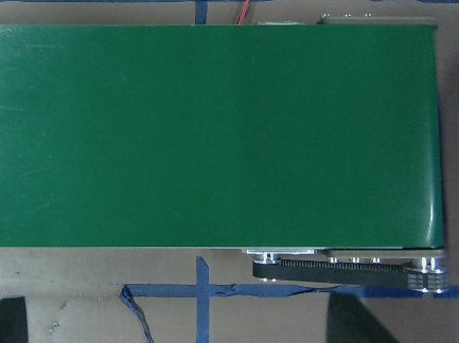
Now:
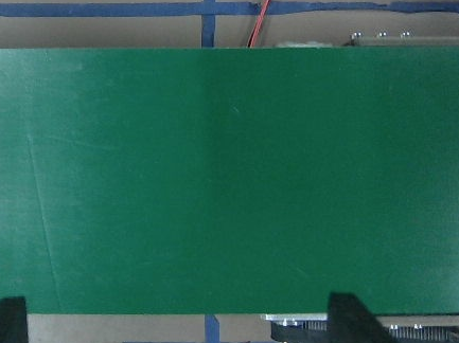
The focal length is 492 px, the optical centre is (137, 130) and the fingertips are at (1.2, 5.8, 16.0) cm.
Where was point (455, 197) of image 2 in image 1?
[412, 150]
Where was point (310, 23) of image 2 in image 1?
[289, 9]
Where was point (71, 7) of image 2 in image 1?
out of view
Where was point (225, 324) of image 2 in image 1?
[214, 269]
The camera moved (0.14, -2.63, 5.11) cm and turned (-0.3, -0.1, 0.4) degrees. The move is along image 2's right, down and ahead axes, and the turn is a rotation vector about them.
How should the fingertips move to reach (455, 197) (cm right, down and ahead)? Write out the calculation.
Match in image 1: (412, 150)
Lens distortion: small
Without the rotation = (412, 150) rotated by (0.3, 0.1, -0.4) degrees = (413, 146)
Disparity in y = 146 − 197 = -51 px
Pixels from centre = 146 − 130 = 16 px
Depth = (focal length × move down − pixels from centre × move ahead) / disparity = (492 × (-2.63) − 16 × 5.11) / (-51) = (-1293.96 − 81.76) / (-51) = -1375.72 / (-51) = 27.0 cm
Right of the camera = (x − centre x) × depth / focal length = (455 − 137) × 27.0 / 492 = 17.5 cm
Down from the camera = (y − centre y) × depth / focal length = (197 − 130) × 27.0 / 492 = 3.7 cm
From the fingertips = (right, down, depth) − fingertips = (17.5, 3.7, 27.0) − (1.2, 5.8, 16.0) = (16.3, -2.1, 11.0) cm
Between the fingers? no
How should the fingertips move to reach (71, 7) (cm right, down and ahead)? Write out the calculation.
Match in image 1: out of view, so can't triangulate
Depth ≈ 35.8 cm
Right of the camera = (x − centre x) × depth / focal length = (71 − 137) × 35.8 / 492 = -4.8 cm
Down from the camera = (y − centre y) × depth / focal length = (7 − 130) × 35.8 / 492 = -8.9 cm
From the fingertips = (right, down, depth) − fingertips = (-4.8, -8.9, 35.8) − (1.2, 5.8, 16.0) = (-6.0, -14.7, 19.8) cm
Between the fingers? no
